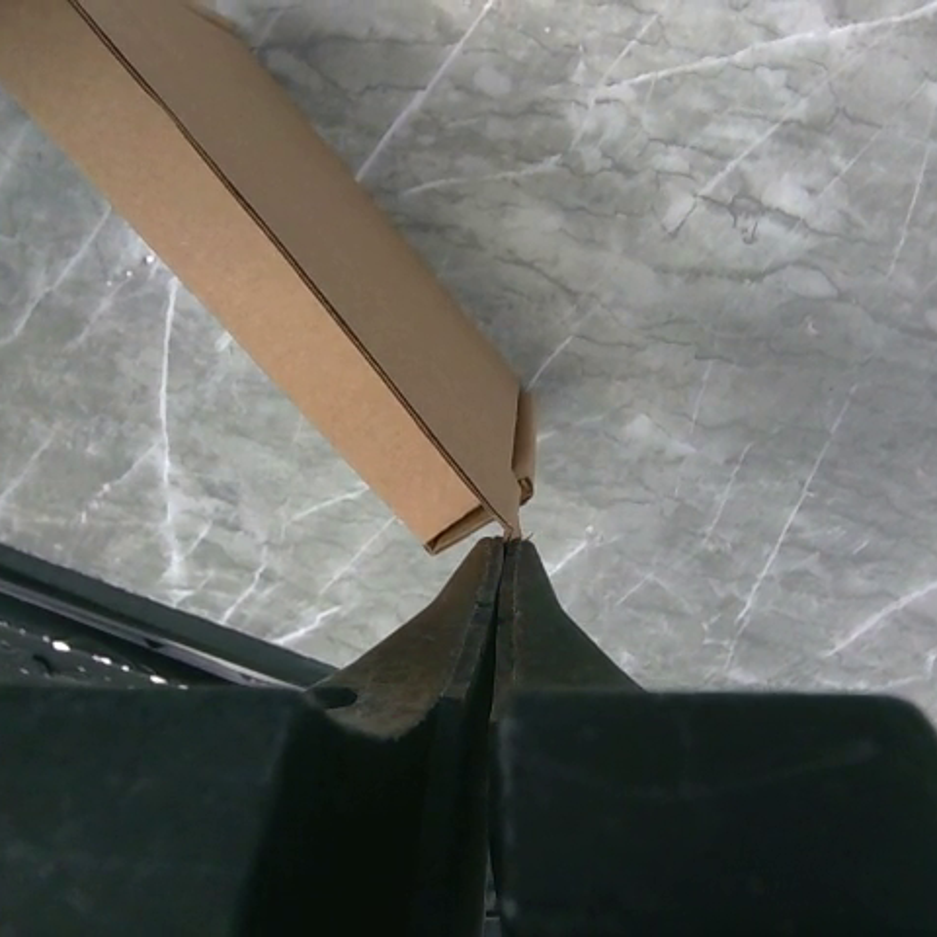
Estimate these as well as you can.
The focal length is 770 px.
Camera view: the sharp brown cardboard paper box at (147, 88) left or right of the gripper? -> Left
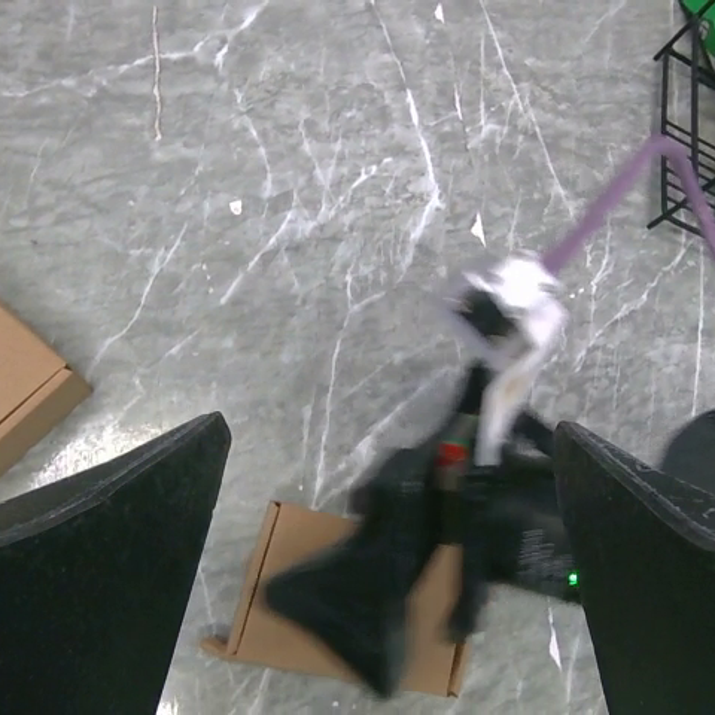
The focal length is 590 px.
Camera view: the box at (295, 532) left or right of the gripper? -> Left
